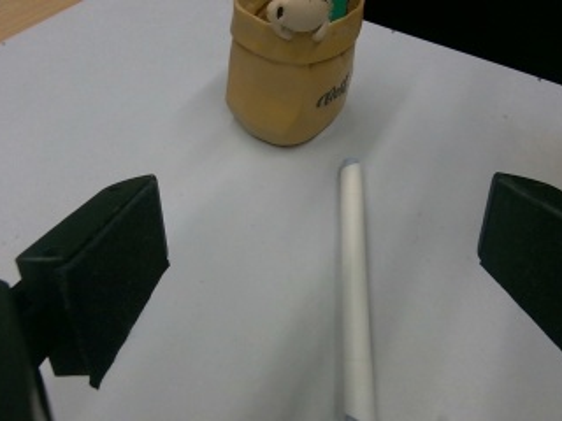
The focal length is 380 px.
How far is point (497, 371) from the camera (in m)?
0.174
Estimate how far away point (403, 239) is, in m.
0.212
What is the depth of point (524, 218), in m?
0.083
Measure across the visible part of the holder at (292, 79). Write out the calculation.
Physical size ≈ 7.5 cm
Edges: (228, 67), (352, 74)
Size in pixels = sqrt((352 - 228)^2 + (74 - 67)^2) = 124 px
